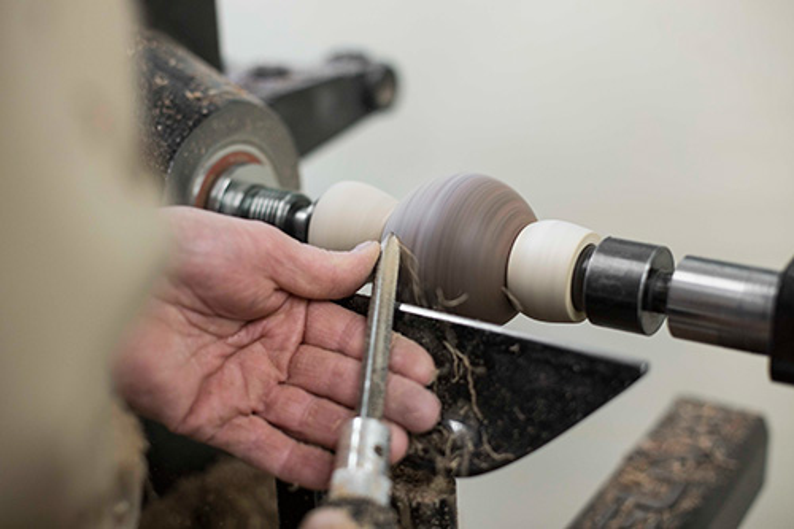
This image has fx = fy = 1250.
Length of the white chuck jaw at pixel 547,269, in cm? approx. 6.3 cm
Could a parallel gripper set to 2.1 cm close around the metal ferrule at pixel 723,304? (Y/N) N
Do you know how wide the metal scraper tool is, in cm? approx. 1.2 cm
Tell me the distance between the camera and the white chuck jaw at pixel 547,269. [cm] approx. 78.9 cm
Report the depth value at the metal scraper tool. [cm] approx. 70.3 cm
